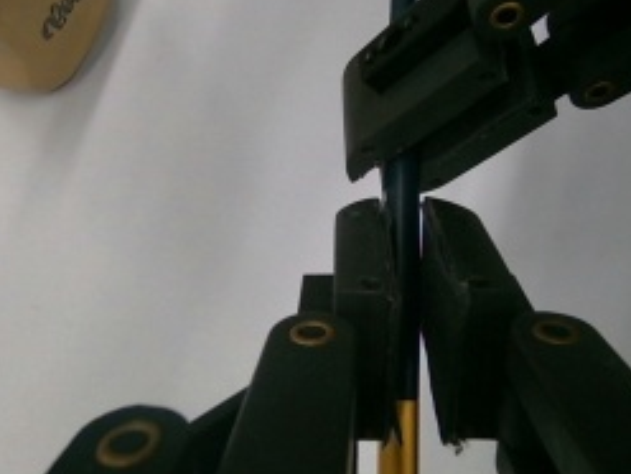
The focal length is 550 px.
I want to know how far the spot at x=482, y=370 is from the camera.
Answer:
8 cm.
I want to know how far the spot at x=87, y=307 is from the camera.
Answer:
25 cm.
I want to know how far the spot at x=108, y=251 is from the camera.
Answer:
26 cm.
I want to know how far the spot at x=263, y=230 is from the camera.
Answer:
25 cm.
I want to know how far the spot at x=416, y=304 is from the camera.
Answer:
9 cm.
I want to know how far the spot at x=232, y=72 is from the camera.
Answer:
26 cm.
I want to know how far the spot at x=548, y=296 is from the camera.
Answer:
23 cm.
